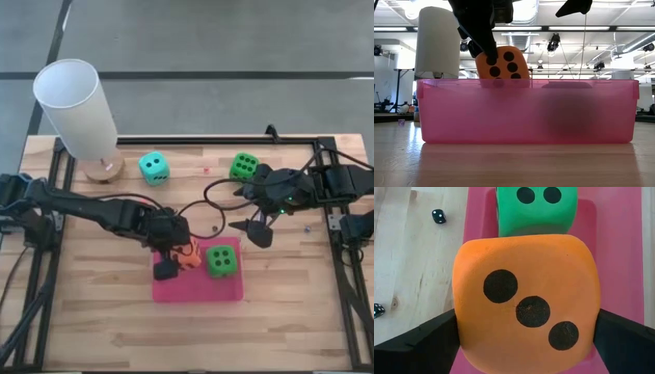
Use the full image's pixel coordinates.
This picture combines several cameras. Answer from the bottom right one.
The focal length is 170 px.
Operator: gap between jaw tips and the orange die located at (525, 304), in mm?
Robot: approximately 26 mm
